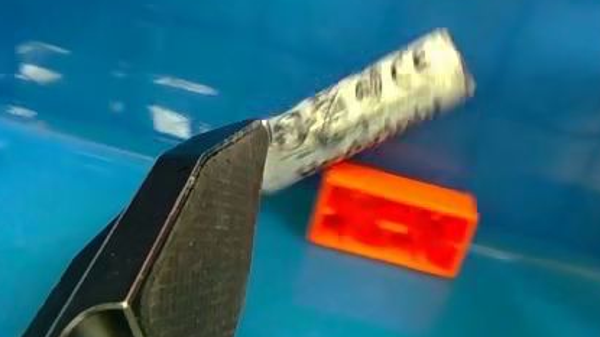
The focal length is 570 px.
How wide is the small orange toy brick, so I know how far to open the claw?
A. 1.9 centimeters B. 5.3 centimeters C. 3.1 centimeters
A.
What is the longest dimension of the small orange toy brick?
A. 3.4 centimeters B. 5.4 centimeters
A.
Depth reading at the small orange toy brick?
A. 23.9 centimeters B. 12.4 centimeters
B.
